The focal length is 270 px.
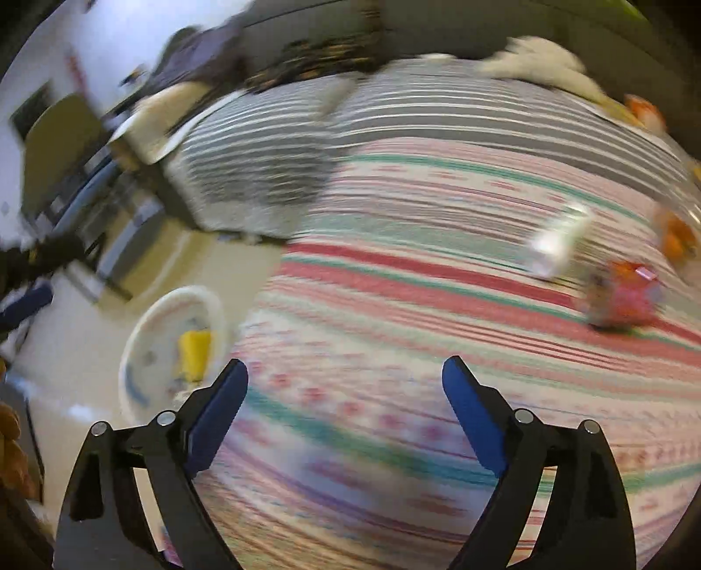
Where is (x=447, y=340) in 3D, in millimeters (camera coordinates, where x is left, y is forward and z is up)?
(-74, 184, -37)

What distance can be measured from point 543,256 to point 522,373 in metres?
0.092

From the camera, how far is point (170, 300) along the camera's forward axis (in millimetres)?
302

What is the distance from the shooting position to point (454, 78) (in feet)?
1.196

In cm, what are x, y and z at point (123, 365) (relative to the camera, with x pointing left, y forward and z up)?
(28.9, 25.5, -9.8)

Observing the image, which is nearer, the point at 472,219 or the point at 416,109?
the point at 472,219

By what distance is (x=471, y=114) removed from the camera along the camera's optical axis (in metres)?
0.296

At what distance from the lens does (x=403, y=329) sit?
196 millimetres

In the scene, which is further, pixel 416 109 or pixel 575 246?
pixel 416 109

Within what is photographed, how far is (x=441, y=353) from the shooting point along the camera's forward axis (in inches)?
7.08

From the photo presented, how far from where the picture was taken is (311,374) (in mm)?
193

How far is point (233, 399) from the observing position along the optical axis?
91mm

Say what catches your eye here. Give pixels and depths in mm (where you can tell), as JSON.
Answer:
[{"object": "pink-red wrapper", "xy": [622, 301]}, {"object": "cloth", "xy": [438, 263], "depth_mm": 220}, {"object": "bin", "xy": [145, 325], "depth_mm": 292}]

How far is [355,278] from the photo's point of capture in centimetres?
23.1

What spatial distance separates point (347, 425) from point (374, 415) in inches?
0.77

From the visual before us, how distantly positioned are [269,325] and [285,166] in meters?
0.365

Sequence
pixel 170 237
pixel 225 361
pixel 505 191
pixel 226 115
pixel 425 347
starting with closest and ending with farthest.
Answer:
pixel 425 347 < pixel 225 361 < pixel 505 191 < pixel 226 115 < pixel 170 237

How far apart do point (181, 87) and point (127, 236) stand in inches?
39.34
